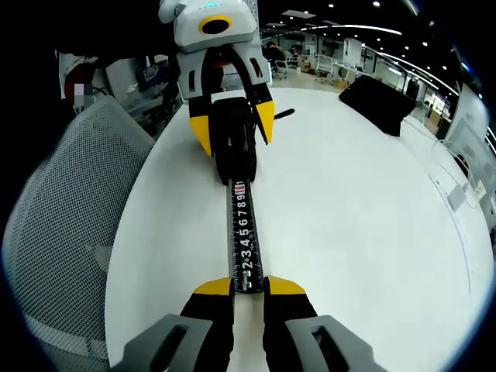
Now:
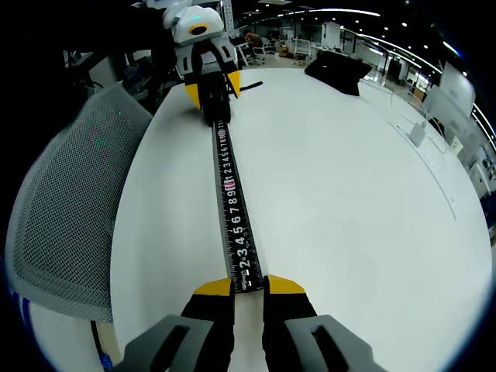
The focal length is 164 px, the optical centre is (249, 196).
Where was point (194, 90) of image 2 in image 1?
[202, 125]
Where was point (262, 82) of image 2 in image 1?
[293, 110]
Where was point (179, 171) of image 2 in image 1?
[177, 261]
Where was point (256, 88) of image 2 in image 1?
[287, 117]
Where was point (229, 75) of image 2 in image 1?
[257, 107]
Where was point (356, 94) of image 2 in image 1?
[397, 134]
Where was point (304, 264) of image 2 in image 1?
out of view
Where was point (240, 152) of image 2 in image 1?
[265, 246]
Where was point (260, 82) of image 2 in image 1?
[292, 110]
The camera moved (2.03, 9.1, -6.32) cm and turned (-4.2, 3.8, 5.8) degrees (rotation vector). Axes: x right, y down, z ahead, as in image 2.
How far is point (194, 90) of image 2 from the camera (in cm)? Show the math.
Same point in image 1: (202, 125)
Lens distortion: too large to triangulate
Depth by eye ≈ 22.3 cm
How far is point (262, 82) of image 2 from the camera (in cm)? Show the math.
Same point in image 1: (293, 110)
Lens distortion: too large to triangulate
Depth by eye ≈ 36.7 cm
